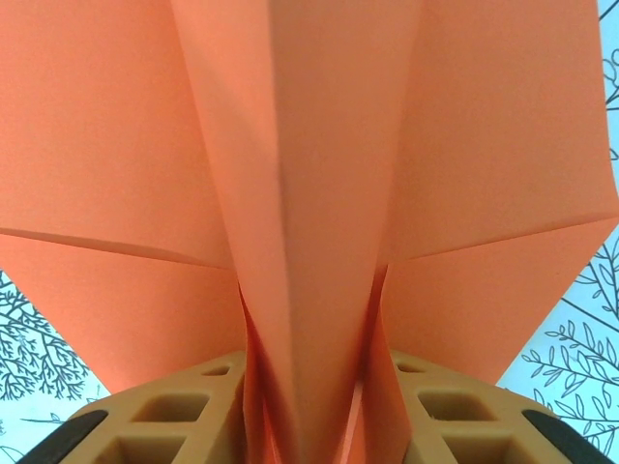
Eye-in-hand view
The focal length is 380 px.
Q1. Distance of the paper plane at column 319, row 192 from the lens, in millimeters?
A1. 71 millimeters

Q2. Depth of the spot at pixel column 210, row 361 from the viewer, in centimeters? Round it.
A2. 8 centimeters

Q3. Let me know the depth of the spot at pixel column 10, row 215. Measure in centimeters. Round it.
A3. 8 centimeters

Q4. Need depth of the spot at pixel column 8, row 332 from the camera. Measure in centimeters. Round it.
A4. 9 centimeters

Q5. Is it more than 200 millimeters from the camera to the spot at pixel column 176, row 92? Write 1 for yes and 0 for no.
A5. 0

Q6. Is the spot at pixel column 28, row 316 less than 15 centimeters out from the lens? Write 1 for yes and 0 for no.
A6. 1

